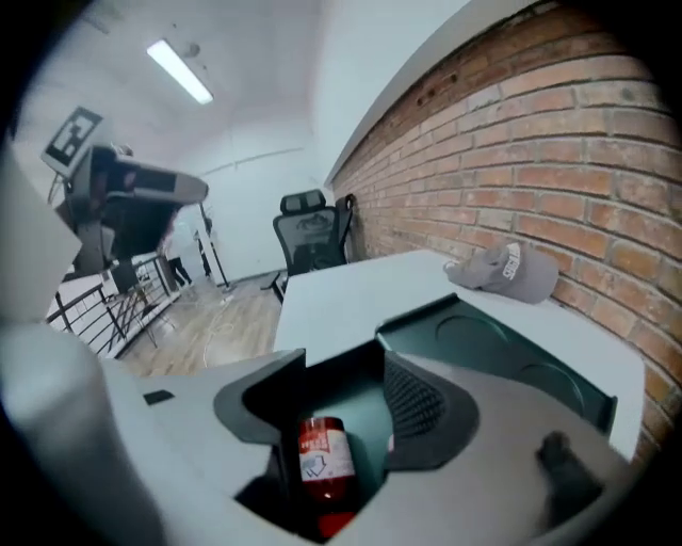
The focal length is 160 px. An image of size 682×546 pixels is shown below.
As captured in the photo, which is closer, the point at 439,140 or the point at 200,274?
the point at 439,140

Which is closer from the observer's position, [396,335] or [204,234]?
[396,335]

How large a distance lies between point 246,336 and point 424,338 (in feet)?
6.37

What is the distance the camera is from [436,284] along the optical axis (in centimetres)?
39.9

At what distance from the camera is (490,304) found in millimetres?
275

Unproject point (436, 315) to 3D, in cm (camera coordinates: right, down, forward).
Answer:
(12.2, 5.6, 19.1)

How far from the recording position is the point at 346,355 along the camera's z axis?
0.588 ft

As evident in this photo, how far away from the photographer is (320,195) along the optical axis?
118.7 centimetres

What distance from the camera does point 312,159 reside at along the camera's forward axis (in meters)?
2.46

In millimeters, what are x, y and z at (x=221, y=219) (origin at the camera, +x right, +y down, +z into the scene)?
(-2186, -955, 2372)

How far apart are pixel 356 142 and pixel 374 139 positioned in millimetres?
185

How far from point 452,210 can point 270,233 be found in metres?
2.85

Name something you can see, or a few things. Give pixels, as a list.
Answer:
- open box (501, 353)
- small bottle (322, 460)

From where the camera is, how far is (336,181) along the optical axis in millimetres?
2221

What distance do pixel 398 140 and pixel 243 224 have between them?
9.143 feet

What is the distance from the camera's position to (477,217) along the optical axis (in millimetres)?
397

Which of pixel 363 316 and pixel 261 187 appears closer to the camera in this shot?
pixel 363 316

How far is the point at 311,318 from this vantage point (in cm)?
35.3
